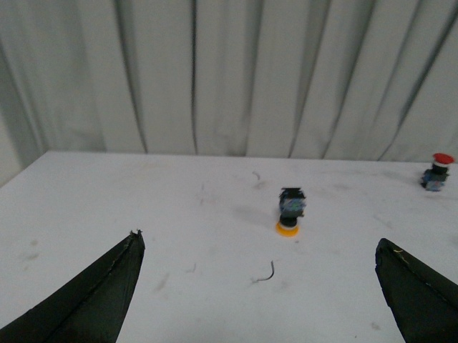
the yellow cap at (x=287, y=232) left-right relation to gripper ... right
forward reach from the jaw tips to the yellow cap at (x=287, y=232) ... 11.1 inches
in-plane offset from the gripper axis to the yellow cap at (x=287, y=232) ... 3.4 inches to the right, 9.8 inches down
